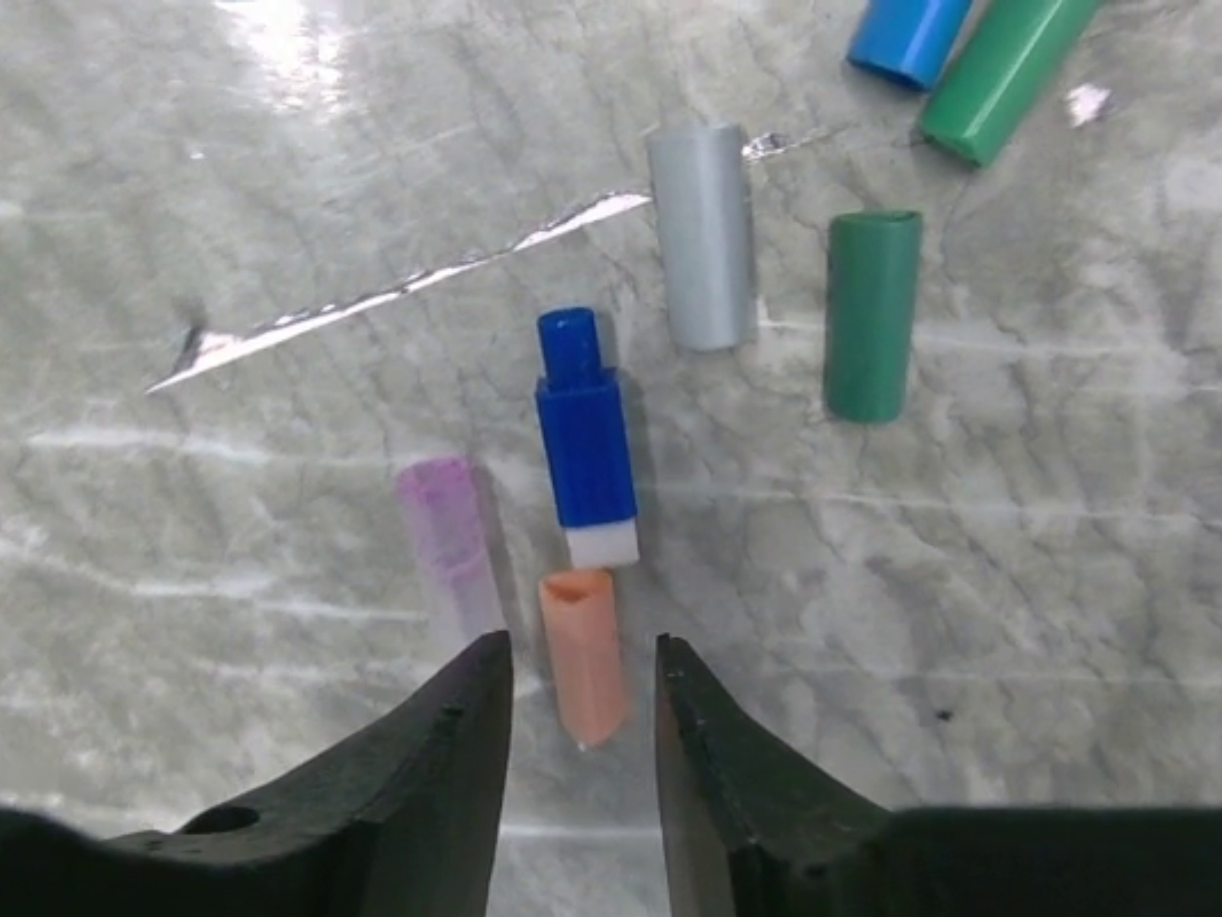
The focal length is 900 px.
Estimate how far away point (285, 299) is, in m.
0.140
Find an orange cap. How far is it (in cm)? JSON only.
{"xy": [588, 654], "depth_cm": 15.9}
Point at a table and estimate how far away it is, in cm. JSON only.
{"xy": [1099, 691], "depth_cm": 17.5}
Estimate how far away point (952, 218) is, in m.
0.136
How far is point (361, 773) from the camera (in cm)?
8.9
